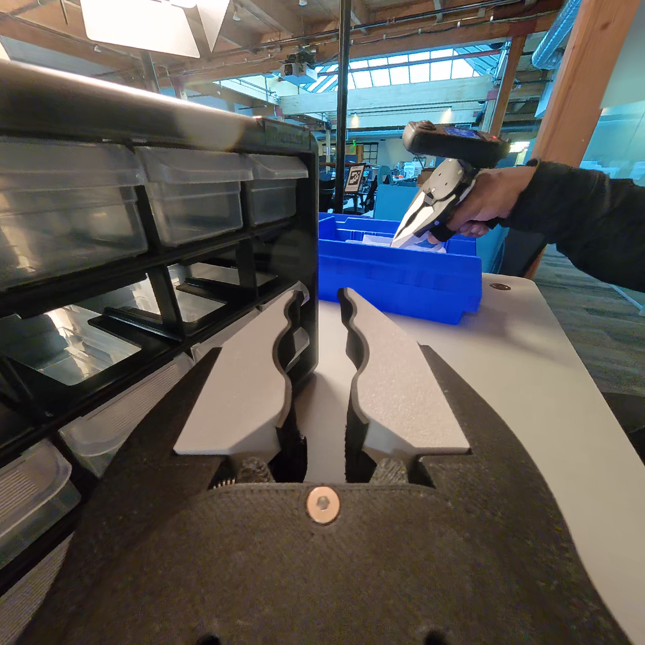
The scene depth at the spot at (x=248, y=191) is 15.5cm.
Of the spot at (x=207, y=287) and the spot at (x=503, y=363), the one farther from the camera is the spot at (x=503, y=363).
The range from the camera to the spot at (x=235, y=558) is 4.4cm.
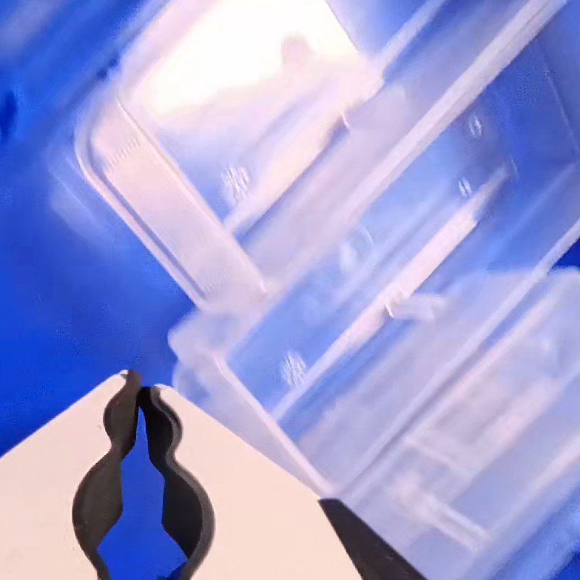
The scene depth at the spot at (x=577, y=9) is 21.4cm.
Of the spot at (x=559, y=88) and the spot at (x=243, y=40), the one farther from the camera is the spot at (x=559, y=88).
The range from the camera to the spot at (x=231, y=112) is 18.6cm.
